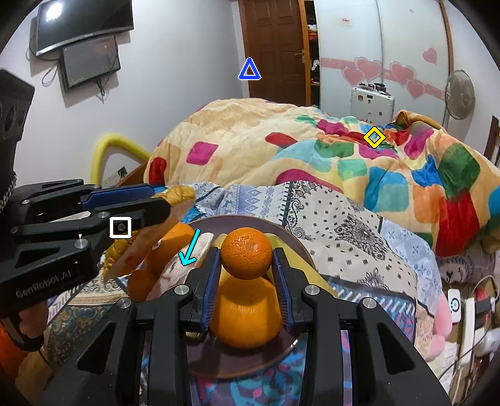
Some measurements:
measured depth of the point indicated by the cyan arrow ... 15 cm
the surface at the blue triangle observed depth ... 211 cm
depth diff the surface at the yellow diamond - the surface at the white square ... 57 cm
